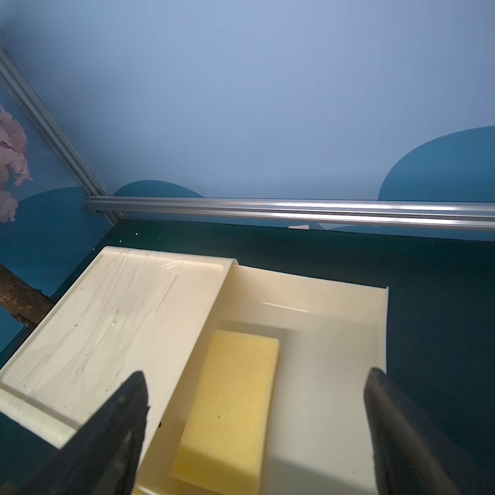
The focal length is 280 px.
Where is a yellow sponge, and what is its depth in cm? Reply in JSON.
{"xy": [217, 463], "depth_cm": 23.0}
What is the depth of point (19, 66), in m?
0.637
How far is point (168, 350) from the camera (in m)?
0.252
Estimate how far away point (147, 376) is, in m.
0.240
